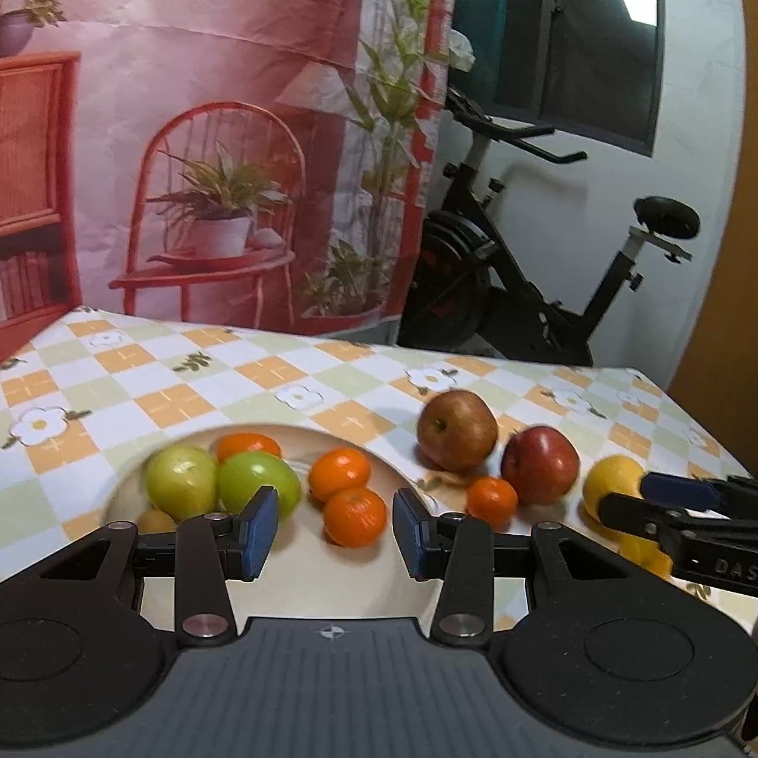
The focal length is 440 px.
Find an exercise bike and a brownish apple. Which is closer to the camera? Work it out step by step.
Exercise bike: at (453, 304), depth ≈ 140.5 cm
Brownish apple: at (456, 427), depth ≈ 31.1 cm
Depths: 31.1 < 140.5
Answer: brownish apple
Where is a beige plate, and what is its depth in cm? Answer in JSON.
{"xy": [311, 577], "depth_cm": 23.1}
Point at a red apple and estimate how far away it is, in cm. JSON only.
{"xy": [540, 462], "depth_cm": 27.9}
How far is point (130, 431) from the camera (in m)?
0.32
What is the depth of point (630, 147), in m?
1.05
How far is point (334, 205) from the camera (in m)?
1.03
